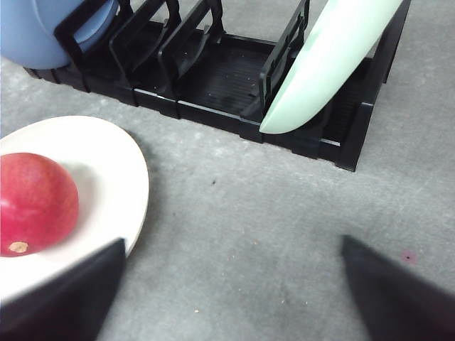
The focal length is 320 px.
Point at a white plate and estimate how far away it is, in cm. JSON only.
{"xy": [104, 161], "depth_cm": 31.2}
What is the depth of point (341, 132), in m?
0.264
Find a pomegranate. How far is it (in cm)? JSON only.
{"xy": [38, 191], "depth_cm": 22.6}
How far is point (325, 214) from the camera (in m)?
0.251
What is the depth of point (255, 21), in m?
0.392
